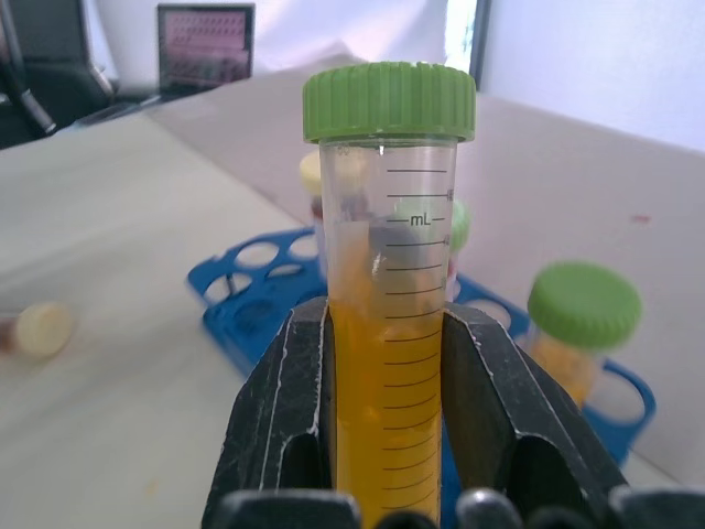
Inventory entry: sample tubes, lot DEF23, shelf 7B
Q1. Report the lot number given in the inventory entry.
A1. DEF23

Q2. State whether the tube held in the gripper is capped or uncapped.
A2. It is capped.

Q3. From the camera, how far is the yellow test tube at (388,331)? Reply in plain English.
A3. Looks like 85 mm.

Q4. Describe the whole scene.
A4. A black gripper holds a clear tube of orange-yellow liquid with a green cap, marked with graduation lines. Behind it, a blue rack with round holes holds other capped tubes on a pale surface, and another tube with a cream cap lies off to the left. A laptop and a dark chair appear blurred in the background.

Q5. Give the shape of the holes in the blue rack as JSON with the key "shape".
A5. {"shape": "round"}

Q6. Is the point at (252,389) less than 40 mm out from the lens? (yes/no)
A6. No

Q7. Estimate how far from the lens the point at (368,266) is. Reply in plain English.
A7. Maybe 83 mm.

